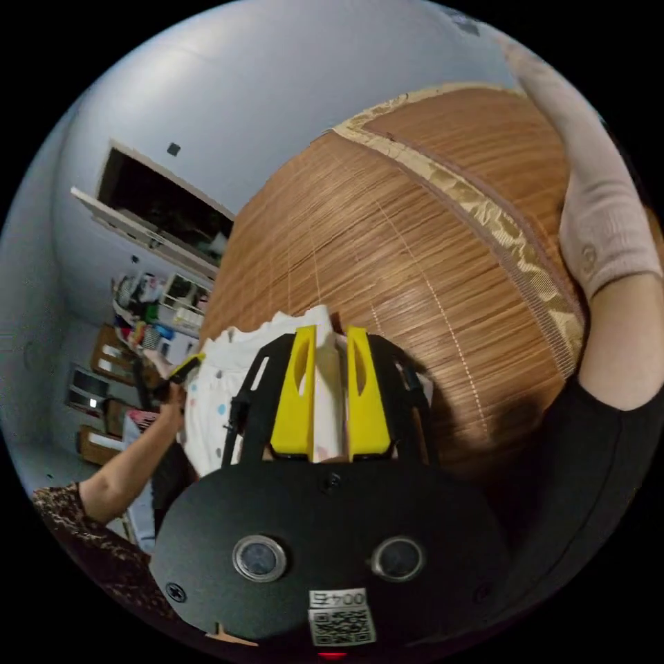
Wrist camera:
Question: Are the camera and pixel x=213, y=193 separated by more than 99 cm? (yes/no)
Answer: yes

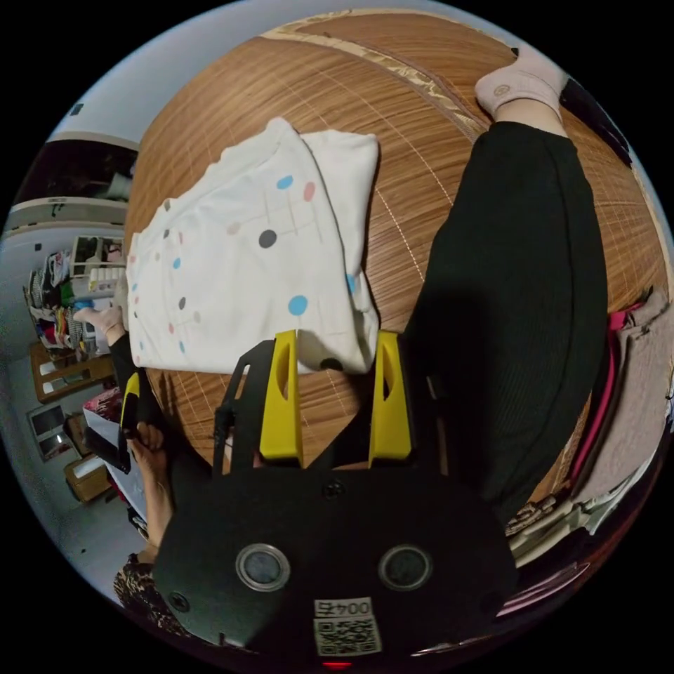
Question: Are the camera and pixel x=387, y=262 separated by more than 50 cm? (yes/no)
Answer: no

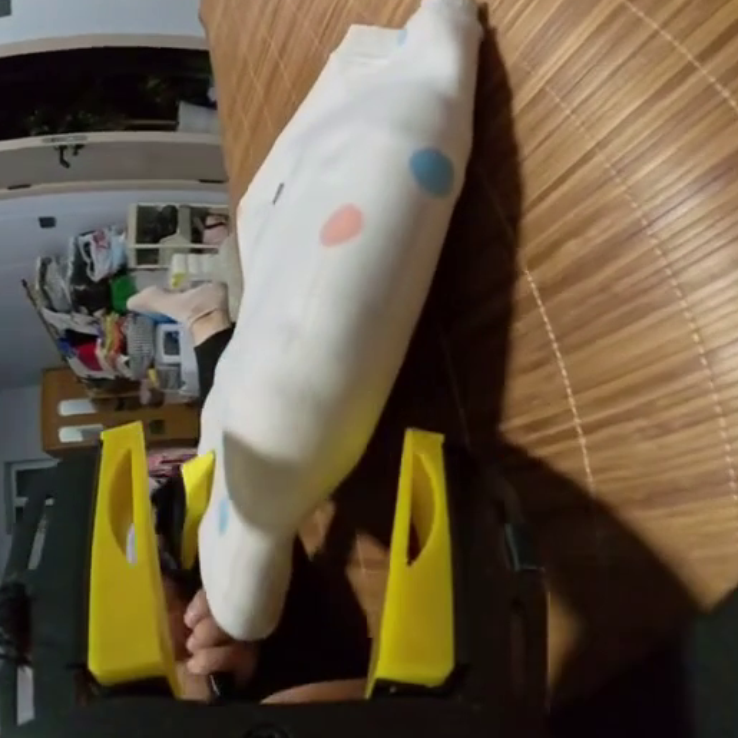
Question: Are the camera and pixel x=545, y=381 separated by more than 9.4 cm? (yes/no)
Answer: yes

